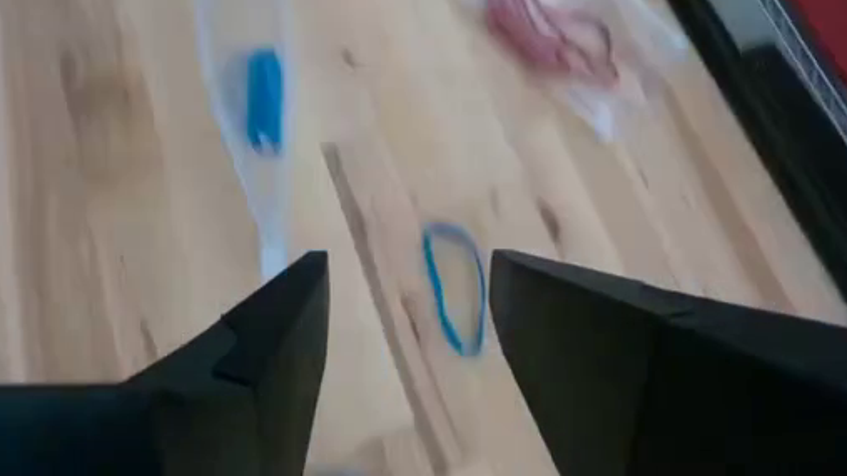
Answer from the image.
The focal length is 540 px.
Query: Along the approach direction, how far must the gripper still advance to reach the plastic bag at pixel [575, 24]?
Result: about 355 millimetres
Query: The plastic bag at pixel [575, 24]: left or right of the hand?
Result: right
